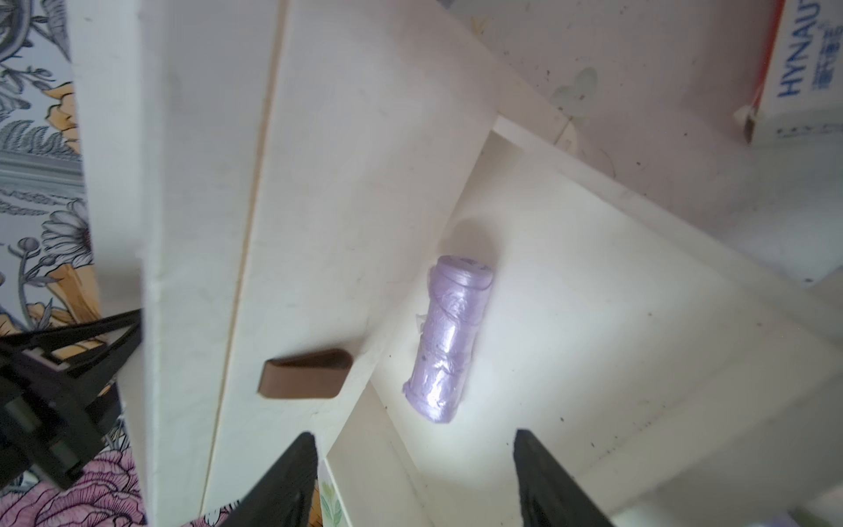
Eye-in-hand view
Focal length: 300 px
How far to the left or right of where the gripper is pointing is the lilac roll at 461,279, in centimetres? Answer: It comes to 2.6 centimetres right.
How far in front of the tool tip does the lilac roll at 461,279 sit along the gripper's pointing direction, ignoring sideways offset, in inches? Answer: About 3.6 inches.
